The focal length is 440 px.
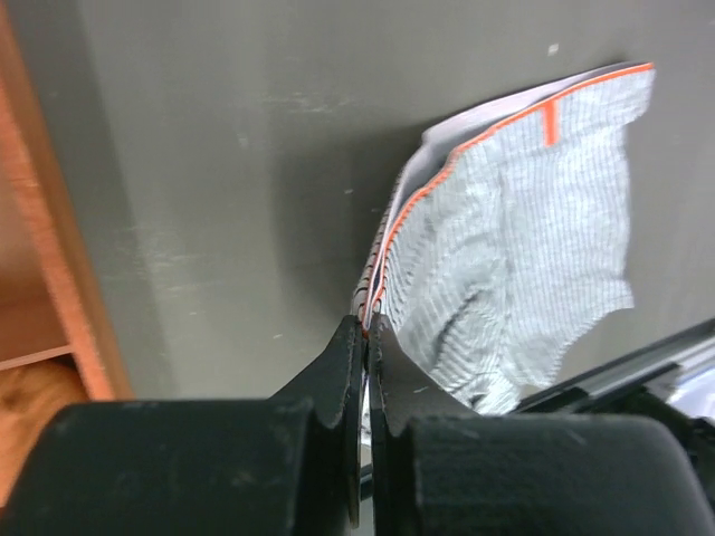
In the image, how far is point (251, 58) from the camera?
189mm

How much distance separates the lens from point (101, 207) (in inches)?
7.28

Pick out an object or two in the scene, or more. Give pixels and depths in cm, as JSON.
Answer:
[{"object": "shorts", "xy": [525, 235], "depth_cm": 32.3}]

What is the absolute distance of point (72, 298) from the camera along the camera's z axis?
148 millimetres

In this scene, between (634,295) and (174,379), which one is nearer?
(174,379)

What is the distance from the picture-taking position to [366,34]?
208mm

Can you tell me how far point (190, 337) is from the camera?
9.02 inches

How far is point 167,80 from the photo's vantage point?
17.8 cm

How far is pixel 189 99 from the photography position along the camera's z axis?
0.184m

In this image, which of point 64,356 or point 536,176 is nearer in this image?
point 64,356

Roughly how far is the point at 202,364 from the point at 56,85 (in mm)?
147

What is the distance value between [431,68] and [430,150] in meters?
0.043

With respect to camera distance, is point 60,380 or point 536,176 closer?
point 60,380

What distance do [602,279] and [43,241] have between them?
16.27 inches

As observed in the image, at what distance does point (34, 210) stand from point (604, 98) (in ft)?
1.073

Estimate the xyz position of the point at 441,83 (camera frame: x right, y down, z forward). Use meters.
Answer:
(0.043, -0.102, 0.238)

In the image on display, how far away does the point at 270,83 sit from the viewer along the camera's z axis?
0.197 metres

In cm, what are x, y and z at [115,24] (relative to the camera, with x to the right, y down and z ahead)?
(-9.3, -9.2, 16.2)
